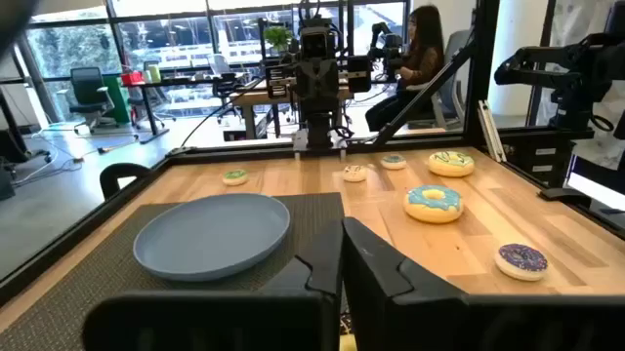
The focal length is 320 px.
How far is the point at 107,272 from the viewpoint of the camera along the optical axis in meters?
0.381

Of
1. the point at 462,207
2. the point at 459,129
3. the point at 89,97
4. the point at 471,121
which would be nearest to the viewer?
the point at 462,207

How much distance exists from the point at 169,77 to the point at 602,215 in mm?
4211

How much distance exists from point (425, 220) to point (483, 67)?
0.441m

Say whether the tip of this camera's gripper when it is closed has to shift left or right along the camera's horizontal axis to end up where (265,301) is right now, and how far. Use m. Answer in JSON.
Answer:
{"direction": "left", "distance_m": 0.016}

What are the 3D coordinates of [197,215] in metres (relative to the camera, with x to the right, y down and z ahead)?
(-0.175, 0.056, 0.472)

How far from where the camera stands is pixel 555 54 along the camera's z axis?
0.826 m

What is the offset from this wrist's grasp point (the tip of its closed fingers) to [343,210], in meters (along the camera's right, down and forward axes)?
(0.035, 0.031, 0.392)

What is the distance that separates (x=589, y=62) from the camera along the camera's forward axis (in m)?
0.717

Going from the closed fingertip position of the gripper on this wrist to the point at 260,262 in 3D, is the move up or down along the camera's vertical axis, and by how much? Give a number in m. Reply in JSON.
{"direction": "down", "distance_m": 0.083}

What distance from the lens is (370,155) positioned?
2.426ft

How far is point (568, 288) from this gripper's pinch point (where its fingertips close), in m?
0.336

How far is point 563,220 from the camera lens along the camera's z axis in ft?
1.416

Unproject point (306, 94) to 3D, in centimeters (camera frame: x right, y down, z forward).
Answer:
(-1.5, -14.9, 55.7)

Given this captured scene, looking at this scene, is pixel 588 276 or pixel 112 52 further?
pixel 112 52

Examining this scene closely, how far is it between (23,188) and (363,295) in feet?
12.865

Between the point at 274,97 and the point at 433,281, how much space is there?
55.0cm

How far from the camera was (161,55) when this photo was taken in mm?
3780

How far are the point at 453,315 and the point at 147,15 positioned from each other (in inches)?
178.36

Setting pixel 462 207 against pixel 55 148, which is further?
pixel 55 148

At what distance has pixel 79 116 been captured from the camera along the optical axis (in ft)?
13.596

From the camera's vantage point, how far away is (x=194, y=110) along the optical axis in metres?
3.959

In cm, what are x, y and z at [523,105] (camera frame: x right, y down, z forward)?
(218.8, -76.3, 327.8)

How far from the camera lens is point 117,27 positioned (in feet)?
12.158

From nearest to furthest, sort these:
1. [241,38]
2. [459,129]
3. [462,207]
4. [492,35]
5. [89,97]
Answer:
1. [462,207]
2. [492,35]
3. [459,129]
4. [241,38]
5. [89,97]

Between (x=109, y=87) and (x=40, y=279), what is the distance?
4408 millimetres

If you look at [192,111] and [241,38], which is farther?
[192,111]
